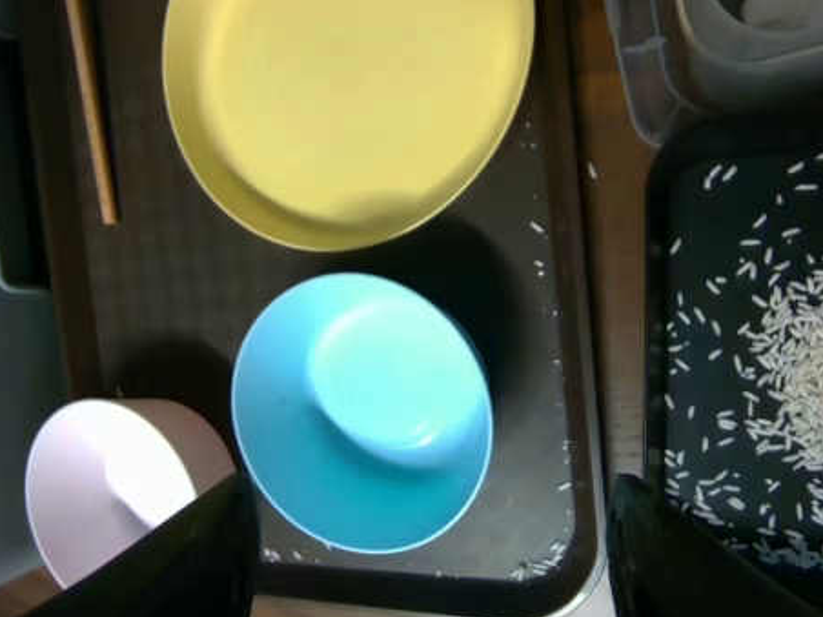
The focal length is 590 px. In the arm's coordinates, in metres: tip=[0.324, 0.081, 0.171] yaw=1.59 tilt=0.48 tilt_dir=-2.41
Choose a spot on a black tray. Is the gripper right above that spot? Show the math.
Black tray: at (166, 281)
Going straight down, the gripper lands at: (558, 360)
Gap right in the image ≈ -0.215 m
Gap up in the image ≈ 0.033 m
Image right, in the arm's axes = (cos(yaw), sin(yaw)) = (cos(1.59), sin(1.59)) = (-0.019, 1.000)
Image up, in the arm's axes = (-sin(yaw), cos(yaw)) = (-1.000, -0.019)
Move = gap right × image right + gap up × image up = -0.215 × (-0.019, 1.000) + 0.033 × (-1.000, -0.019) = (-0.029, -0.216) m
New position = tip + move = (0.324, 0.081) + (-0.029, -0.216) = (0.295, -0.135) m
Length of the move = √((-0.029)² + (-0.216)²) = 0.218 m
Lined up (within 0.02 m)? 0.218 ≥ 0.02, so no
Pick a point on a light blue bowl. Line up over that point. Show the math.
Light blue bowl: at (361, 392)
Going straight down, the gripper lands at: (558, 360)
Gap right in the image ≈ -0.095 m
Gap up in the image ≈ -0.020 m
Image right, in the arm's axes = (cos(yaw), sin(yaw)) = (cos(1.59), sin(1.59)) = (-0.019, 1.000)
Image up, in the arm's axes = (-sin(yaw), cos(yaw)) = (-1.000, -0.019)
Move = gap right × image right + gap up × image up = -0.095 × (-0.019, 1.000) + (-0.020) × (-1.000, -0.019) = (0.022, -0.095) m
New position = tip + move = (0.324, 0.081) + (0.022, -0.095) = (0.346, -0.014) m
Length of the move = √(0.022² + (-0.095)²) = 0.098 m
Lined up to begin with (within 0.02 m)? 0.098 ≥ 0.02, so no
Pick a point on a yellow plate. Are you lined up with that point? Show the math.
Yellow plate: at (345, 84)
Going straight down, the gripper lands at: (558, 360)
Gap right in the image ≈ -0.101 m
Gap up in the image ≈ 0.128 m
Image right, in the arm's axes = (cos(yaw), sin(yaw)) = (cos(1.59), sin(1.59)) = (-0.019, 1.000)
Image up, in the arm's axes = (-sin(yaw), cos(yaw)) = (-1.000, -0.019)
Move = gap right × image right + gap up × image up = -0.101 × (-0.019, 1.000) + 0.128 × (-1.000, -0.019) = (-0.126, -0.103) m
New position = tip + move = (0.324, 0.081) + (-0.126, -0.103) = (0.198, -0.022) m
Length of the move = √((-0.126)² + (-0.103)²) = 0.163 m
Lined up (within 0.02 m)? 0.163 ≥ 0.02, so no
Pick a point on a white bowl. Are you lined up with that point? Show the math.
White bowl: at (130, 455)
Going straight down, the gripper lands at: (558, 360)
Gap right in the image ≈ -0.242 m
Gap up in the image ≈ -0.068 m
Image right, in the arm's axes = (cos(yaw), sin(yaw)) = (cos(1.59), sin(1.59)) = (-0.019, 1.000)
Image up, in the arm's axes = (-sin(yaw), cos(yaw)) = (-1.000, -0.019)
Move = gap right × image right + gap up × image up = -0.242 × (-0.019, 1.000) + (-0.068) × (-1.000, -0.019) = (0.073, -0.241) m
New position = tip + move = (0.324, 0.081) + (0.073, -0.241) = (0.397, -0.160) m
Length of the move = √(0.073² + (-0.241)²) = 0.252 m
Lined up (within 0.02 m)? 0.252 ≥ 0.02, so no
